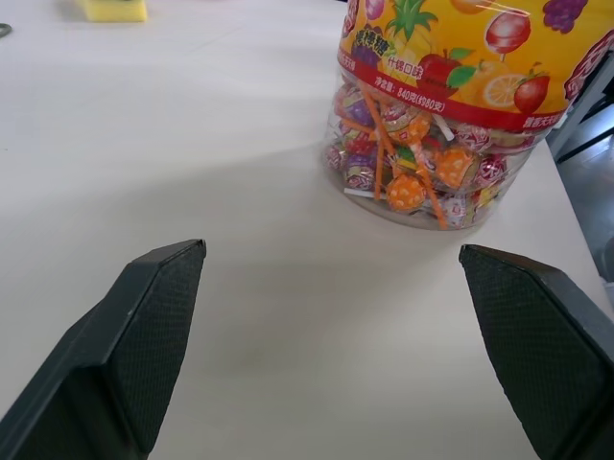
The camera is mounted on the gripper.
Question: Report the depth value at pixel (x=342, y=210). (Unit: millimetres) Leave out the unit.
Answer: 225

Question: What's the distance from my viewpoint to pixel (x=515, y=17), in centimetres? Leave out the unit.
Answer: 14.8

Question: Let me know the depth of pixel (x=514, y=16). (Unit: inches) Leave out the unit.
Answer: 5.8

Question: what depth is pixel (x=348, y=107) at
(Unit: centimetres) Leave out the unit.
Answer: 21.0

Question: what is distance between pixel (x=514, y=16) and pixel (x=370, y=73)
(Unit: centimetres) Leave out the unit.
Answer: 6.4

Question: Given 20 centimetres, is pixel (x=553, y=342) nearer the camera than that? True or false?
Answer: True.

